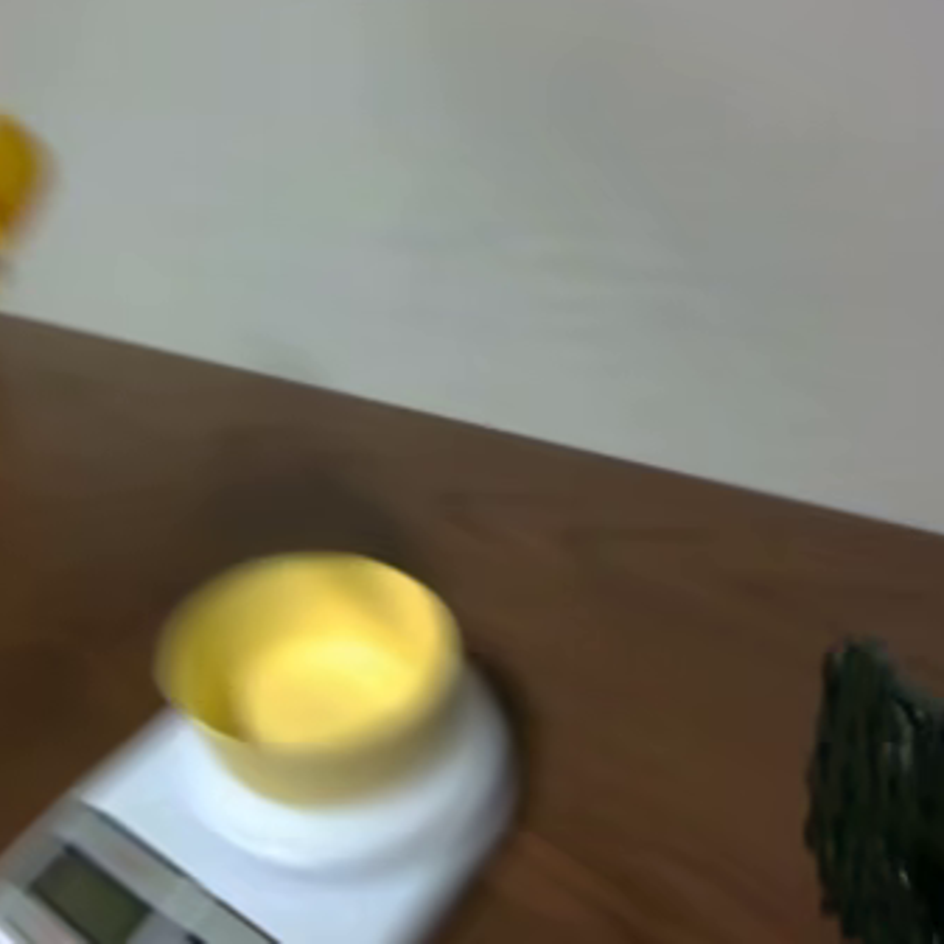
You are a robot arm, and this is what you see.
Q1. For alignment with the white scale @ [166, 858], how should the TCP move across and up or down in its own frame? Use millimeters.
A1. Left 72 millimeters / down 238 millimeters

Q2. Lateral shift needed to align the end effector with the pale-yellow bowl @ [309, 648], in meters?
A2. Left 0.017 meters

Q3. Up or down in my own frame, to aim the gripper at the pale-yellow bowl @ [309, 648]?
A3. Down

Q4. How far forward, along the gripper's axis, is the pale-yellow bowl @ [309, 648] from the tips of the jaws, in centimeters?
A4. 28.0 centimeters

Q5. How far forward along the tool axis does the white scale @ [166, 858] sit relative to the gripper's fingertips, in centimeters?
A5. 19.1 centimeters

